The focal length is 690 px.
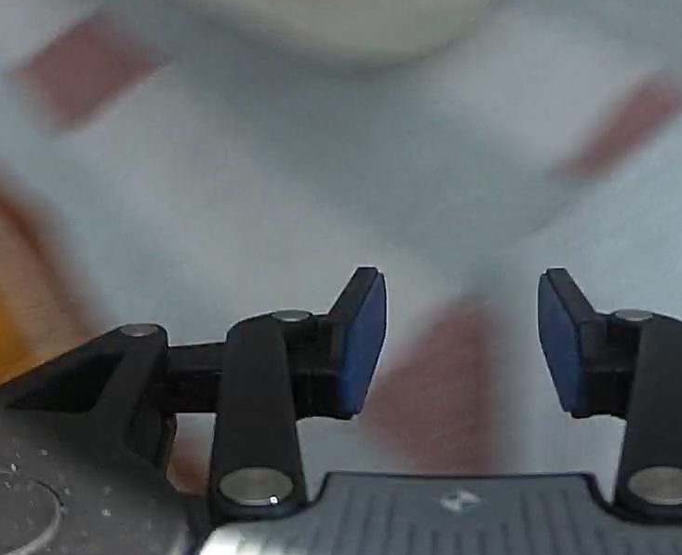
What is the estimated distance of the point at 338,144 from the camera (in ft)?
0.759

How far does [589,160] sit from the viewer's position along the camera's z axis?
222 mm

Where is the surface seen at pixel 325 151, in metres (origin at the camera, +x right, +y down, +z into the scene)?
(-0.005, -0.042, 0.230)

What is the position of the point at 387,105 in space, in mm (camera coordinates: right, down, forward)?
(16, -59, 235)

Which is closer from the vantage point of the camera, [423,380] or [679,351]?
[679,351]

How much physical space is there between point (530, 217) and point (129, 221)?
0.431 feet

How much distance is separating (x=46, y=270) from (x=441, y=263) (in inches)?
5.15

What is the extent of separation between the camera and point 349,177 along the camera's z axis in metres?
0.227

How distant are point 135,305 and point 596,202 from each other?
0.152 m

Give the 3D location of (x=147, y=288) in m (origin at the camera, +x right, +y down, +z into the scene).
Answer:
(-0.062, 0.005, 0.218)

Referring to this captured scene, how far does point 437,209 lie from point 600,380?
0.423 feet

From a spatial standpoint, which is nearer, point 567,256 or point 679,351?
point 679,351

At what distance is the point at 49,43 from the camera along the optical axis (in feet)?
0.842

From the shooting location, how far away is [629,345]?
100mm

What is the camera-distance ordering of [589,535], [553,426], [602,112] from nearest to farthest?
[589,535] → [553,426] → [602,112]

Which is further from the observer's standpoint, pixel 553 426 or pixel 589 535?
pixel 553 426

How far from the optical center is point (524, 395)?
0.648ft

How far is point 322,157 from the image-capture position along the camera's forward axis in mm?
230

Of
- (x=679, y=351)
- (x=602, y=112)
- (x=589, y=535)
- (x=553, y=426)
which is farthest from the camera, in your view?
(x=602, y=112)

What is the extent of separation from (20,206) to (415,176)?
0.140 meters

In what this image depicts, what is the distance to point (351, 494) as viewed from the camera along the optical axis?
0.226 ft

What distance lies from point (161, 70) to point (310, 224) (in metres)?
0.086

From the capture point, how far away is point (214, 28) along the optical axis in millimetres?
252
